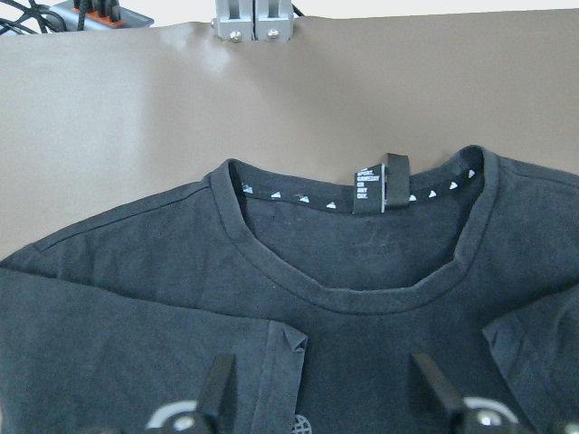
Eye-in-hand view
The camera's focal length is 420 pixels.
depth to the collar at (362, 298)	259mm
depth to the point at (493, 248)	281mm
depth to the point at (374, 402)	234mm
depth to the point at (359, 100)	342mm
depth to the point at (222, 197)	273mm
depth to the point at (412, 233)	284mm
